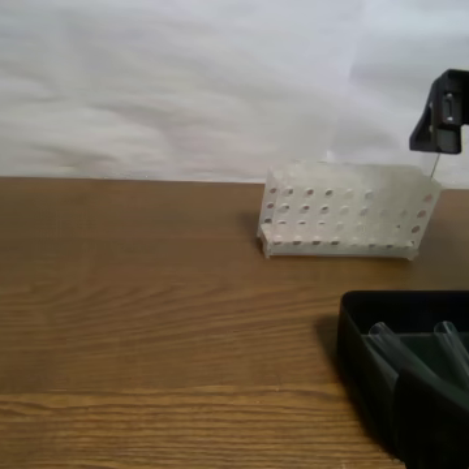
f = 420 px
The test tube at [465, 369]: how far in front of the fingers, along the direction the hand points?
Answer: 19.6 centimetres
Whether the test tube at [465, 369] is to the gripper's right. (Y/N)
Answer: Y
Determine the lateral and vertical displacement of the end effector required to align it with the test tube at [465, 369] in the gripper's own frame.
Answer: 21.5 centimetres to the right, 17.2 centimetres down
